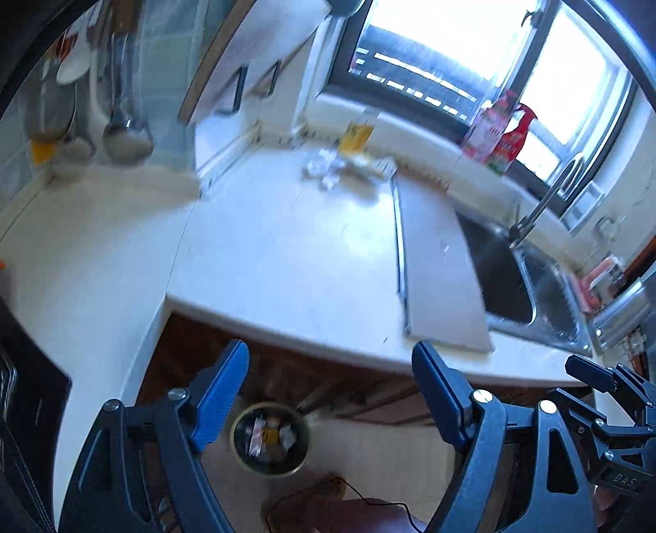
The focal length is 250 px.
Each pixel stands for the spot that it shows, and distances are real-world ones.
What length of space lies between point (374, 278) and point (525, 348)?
342mm

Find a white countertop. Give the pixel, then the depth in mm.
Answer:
(287, 263), 338 mm

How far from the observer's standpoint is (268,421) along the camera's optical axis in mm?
771

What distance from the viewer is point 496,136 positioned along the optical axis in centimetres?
53.0

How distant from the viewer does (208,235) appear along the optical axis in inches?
13.03

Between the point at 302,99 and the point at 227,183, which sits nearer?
the point at 227,183

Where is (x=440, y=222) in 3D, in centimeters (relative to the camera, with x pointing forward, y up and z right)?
(50.0, 12.1, 24.7)

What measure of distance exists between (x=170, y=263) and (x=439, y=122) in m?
0.816

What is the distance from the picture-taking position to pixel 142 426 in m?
0.057

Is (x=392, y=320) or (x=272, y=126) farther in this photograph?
(x=272, y=126)

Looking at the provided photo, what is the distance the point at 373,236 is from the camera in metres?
0.418

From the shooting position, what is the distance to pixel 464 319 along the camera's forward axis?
1.148 ft

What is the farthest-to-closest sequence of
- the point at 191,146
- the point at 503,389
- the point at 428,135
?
the point at 428,135, the point at 503,389, the point at 191,146

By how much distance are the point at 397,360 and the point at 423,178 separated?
52.3 centimetres

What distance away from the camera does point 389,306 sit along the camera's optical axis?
0.339m

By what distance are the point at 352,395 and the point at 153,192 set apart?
0.523 metres

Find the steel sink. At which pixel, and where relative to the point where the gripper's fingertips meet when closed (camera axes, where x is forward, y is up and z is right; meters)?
(533,283), offset (0.420, 0.019, 0.598)

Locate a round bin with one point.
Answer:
(269,439)

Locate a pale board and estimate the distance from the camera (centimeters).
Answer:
(439, 271), 39.8 centimeters

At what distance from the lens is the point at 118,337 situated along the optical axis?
21.2 cm

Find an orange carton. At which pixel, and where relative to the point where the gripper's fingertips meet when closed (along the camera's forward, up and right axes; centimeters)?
(356, 137), offset (37.0, 34.7, 6.6)

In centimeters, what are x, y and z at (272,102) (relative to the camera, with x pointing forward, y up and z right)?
(46.7, 40.1, -12.4)
